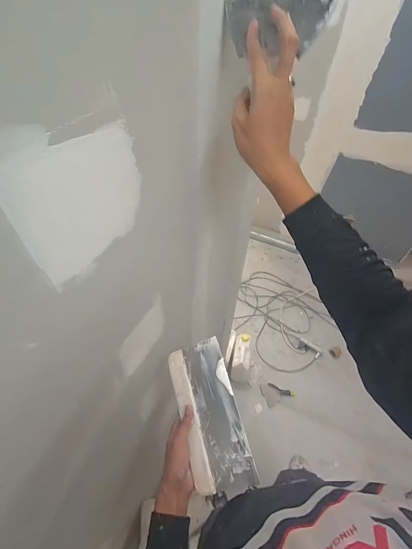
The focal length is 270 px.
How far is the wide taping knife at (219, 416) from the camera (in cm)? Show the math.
Edge pixels: (190, 346), (234, 493)
Physical size across the view ≈ 28.3 cm
Size in pixels = √((234 − 190)² + (493 − 346)²) = 153 px
Depth = focal length × physical size ÷ size in pixels = 270 × 28.3 ÷ 153 = 49.9 cm
